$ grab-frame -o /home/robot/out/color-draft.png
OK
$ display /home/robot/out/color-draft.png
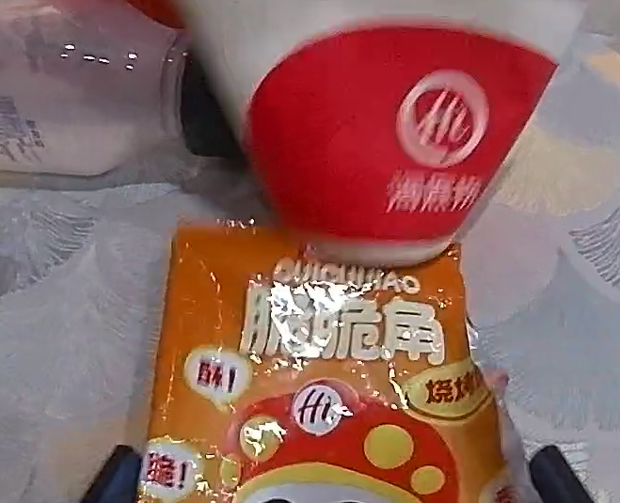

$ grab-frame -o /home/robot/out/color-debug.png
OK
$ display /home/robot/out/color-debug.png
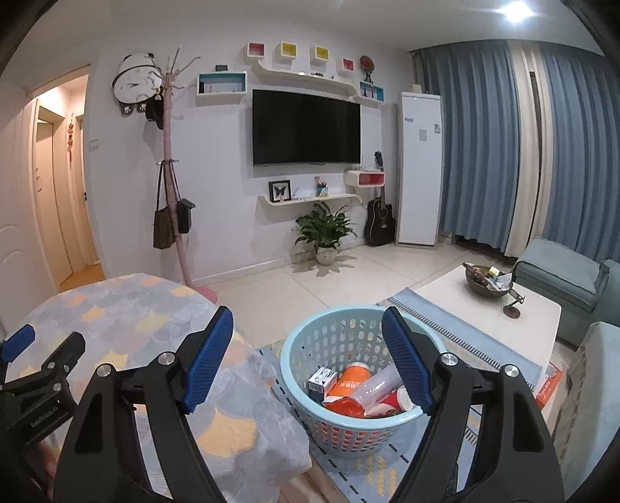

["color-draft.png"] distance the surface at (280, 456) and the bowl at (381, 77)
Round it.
8 centimeters
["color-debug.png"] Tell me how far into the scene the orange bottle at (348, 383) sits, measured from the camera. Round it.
40 centimeters
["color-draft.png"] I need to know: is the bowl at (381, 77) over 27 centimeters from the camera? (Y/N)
N
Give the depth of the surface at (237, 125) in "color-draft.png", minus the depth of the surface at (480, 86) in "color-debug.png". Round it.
-146 centimeters
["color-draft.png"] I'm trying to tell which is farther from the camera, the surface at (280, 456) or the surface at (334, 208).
the surface at (334, 208)
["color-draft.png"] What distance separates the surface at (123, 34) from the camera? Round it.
15 centimeters
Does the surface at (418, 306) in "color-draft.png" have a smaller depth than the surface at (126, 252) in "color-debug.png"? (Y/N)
Y
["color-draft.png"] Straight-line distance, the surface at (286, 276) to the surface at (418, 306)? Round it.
3 centimeters
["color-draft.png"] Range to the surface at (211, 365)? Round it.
12 centimeters
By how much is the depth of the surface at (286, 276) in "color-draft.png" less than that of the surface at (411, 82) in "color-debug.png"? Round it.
214 centimeters
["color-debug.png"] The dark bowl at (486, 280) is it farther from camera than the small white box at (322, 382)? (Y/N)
Y
